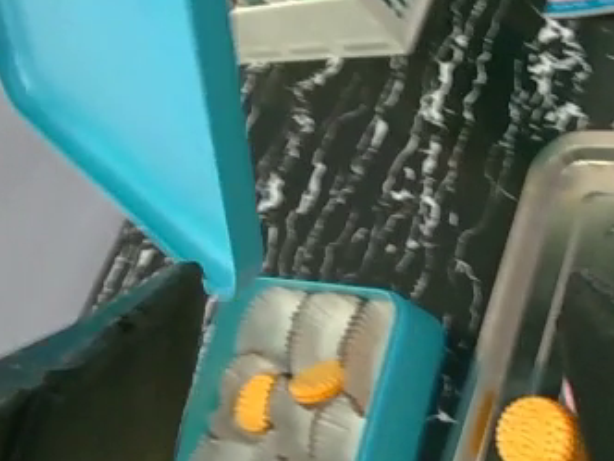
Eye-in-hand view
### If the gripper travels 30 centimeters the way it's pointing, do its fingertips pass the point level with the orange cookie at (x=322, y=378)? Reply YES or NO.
YES

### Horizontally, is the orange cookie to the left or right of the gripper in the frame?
Left

